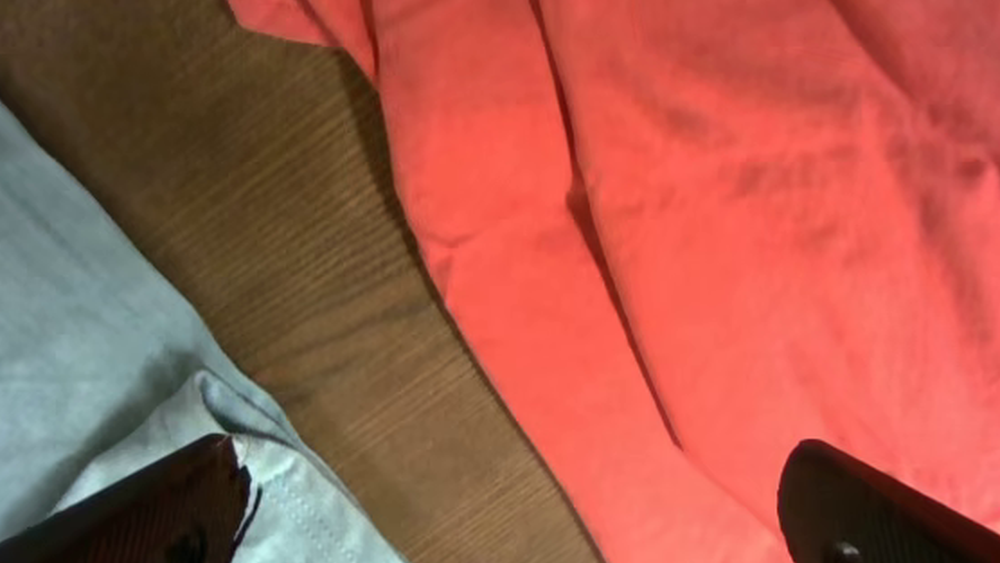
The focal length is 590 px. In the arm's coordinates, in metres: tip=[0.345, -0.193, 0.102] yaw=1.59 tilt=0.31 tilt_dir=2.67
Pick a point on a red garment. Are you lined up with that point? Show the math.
Red garment: at (806, 90)
Where the gripper would land: (467, 311)
Error right in the picture: about 0.118 m
Error up in the picture: about 0.075 m
Picture right, in the arm's axes = (cos(yaw), sin(yaw)) = (cos(1.59), sin(1.59)) = (-0.019, 1.000)
Picture up, in the arm's axes = (-sin(yaw), cos(yaw)) = (-1.000, -0.019)
Move = error right * picture right + error up * picture up = 0.118 * (-0.019, 1.000) + 0.075 * (-1.000, -0.019) = (-0.077, 0.117) m
Target = tip + move = (0.345, -0.193) + (-0.077, 0.117) = (0.268, -0.076) m
Length of the move = sqrt((-0.077)^2 + 0.117^2) = 0.140 m
Lined up (within 0.02 m)? 0.140 >= 0.02, so no
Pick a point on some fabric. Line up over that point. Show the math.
Fabric: at (74, 339)
Where the gripper would land: (467, 311)
Error right in the picture: about -0.124 m
Error up in the picture: about -0.008 m
Picture right, in the arm's axes = (cos(yaw), sin(yaw)) = (cos(1.59), sin(1.59)) = (-0.019, 1.000)
Picture up, in the arm's axes = (-sin(yaw), cos(yaw)) = (-1.000, -0.019)
Move = error right * picture right + error up * picture up = -0.124 * (-0.019, 1.000) + (-0.008) * (-1.000, -0.019) = (0.010, -0.124) m
Target = tip + move = (0.345, -0.193) + (0.010, -0.124) = (0.355, -0.317) m
Length of the move = sqrt(0.010^2 + (-0.124)^2) = 0.124 m
Lined up to begin with (within 0.02 m)? 0.124 >= 0.02, so no
